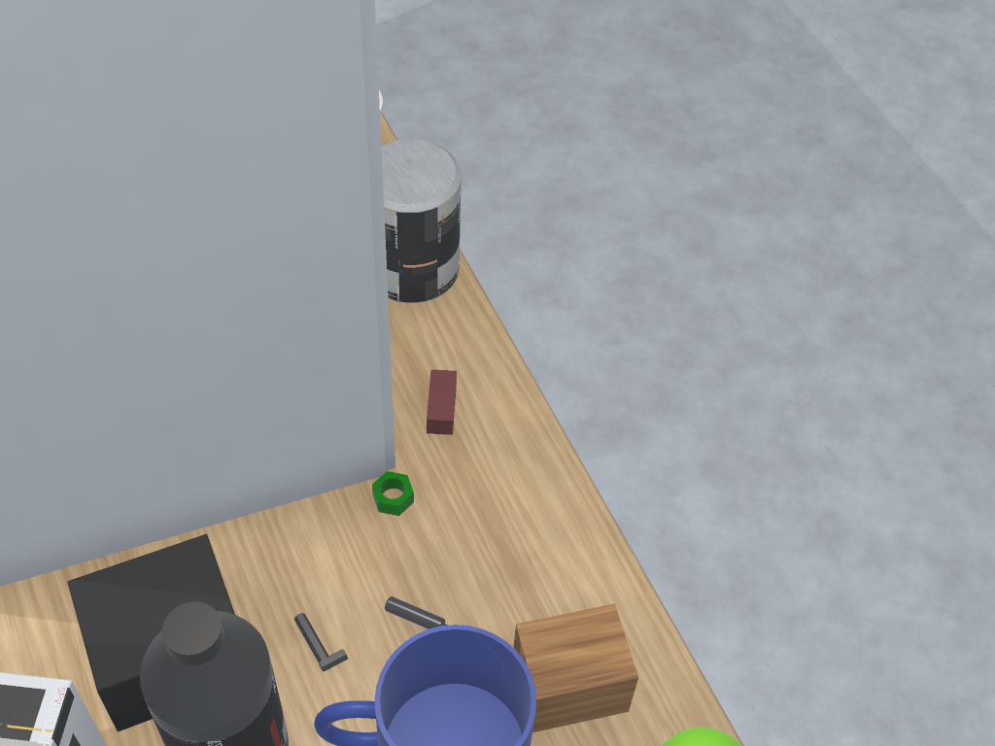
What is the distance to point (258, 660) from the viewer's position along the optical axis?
0.728 meters

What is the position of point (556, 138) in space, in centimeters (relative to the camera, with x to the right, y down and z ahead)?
(8.8, -35.2, 201.3)

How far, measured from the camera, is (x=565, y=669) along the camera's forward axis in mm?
807

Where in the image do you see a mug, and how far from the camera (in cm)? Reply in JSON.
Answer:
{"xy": [443, 695], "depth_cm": 84.6}

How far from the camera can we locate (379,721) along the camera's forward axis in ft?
2.470

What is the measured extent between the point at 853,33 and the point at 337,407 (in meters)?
1.596

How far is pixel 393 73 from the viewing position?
2.086 m

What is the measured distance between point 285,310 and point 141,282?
0.295 ft

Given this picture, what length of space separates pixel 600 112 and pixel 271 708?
1453 millimetres

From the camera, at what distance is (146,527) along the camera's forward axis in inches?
35.08

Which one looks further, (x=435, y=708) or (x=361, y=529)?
(x=361, y=529)

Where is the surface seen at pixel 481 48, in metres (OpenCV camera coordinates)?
(-0.025, -0.516, 2.129)

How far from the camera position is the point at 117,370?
2.485 feet

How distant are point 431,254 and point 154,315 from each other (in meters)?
0.302

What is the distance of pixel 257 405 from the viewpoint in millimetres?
830

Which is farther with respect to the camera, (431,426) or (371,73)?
(431,426)

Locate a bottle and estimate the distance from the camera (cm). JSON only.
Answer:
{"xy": [212, 681], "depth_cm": 70.3}

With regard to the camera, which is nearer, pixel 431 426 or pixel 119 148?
pixel 119 148

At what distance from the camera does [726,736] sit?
79.0cm
